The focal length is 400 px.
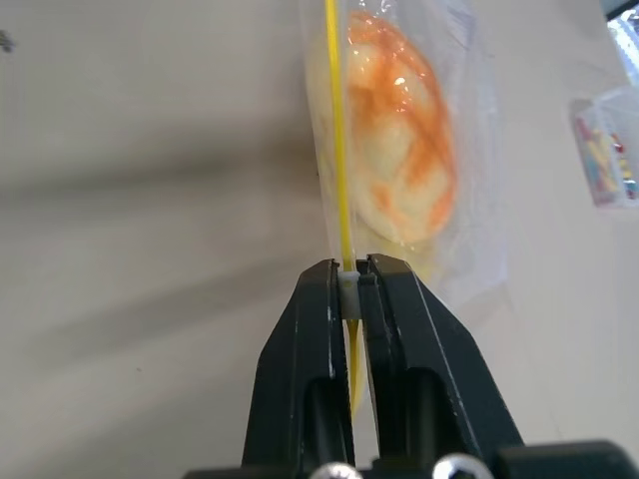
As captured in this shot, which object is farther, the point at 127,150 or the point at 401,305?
the point at 127,150

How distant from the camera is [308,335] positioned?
2.69 inches

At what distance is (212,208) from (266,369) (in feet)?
0.26

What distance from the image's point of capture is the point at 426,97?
148 millimetres

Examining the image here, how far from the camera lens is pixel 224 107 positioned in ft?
0.46

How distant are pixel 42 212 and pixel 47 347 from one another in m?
0.04

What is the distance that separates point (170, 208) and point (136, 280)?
2.5cm

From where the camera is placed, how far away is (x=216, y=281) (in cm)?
12.8

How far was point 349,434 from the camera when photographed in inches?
2.59

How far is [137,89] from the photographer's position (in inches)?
4.96

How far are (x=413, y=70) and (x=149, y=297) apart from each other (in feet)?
0.40

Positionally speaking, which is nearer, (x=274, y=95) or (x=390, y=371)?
(x=390, y=371)

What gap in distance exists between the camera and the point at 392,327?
69mm

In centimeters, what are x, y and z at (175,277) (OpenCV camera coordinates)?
(-4.3, 1.2, 12.1)

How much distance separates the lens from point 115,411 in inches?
4.14

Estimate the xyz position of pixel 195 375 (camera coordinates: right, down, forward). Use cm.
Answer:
(-3.6, 4.1, 11.7)

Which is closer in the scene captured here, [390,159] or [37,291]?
[37,291]

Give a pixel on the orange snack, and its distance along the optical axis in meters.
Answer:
(395, 130), 0.143 meters
